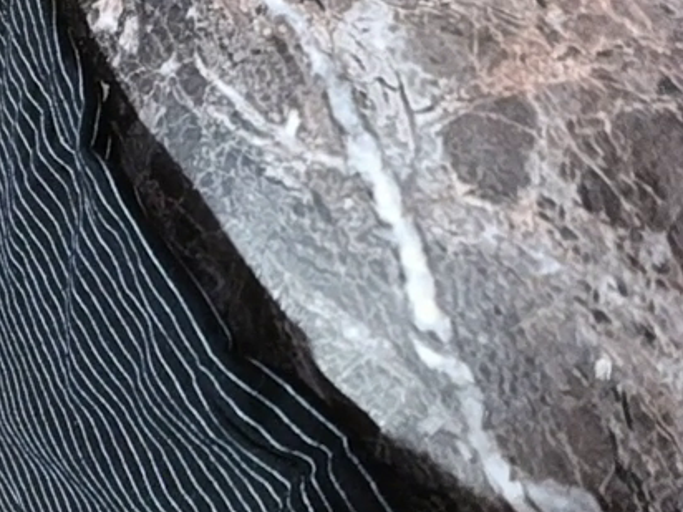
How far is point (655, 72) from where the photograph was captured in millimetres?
73

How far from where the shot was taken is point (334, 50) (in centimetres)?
10.1

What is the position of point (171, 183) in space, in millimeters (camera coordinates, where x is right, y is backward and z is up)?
(-38, -124, 17)

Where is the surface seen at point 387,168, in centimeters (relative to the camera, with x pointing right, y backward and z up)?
(0.8, -9.7, 1.5)

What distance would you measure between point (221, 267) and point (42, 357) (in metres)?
0.076

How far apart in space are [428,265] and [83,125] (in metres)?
0.097

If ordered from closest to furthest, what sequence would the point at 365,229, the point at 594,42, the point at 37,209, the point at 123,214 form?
1. the point at 594,42
2. the point at 365,229
3. the point at 123,214
4. the point at 37,209

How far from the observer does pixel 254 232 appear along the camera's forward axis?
112 millimetres

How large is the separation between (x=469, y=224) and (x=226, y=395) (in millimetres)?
59

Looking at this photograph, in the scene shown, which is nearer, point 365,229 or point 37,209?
point 365,229

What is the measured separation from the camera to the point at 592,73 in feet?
0.257

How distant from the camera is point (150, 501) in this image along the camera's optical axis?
0.419 ft

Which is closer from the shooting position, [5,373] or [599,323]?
[599,323]

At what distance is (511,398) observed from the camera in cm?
8.7

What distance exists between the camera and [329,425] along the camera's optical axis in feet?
0.334

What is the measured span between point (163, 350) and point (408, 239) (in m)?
0.062

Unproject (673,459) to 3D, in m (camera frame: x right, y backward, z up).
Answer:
(0.051, -0.073, -0.031)

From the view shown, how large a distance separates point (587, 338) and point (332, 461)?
0.051 meters

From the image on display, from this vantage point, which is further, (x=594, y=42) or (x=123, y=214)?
(x=123, y=214)

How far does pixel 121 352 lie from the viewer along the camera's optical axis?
12.9 centimetres

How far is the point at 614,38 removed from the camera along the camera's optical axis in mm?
76

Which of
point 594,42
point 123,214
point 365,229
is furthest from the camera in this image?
point 123,214

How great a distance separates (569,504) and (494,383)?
2.4cm
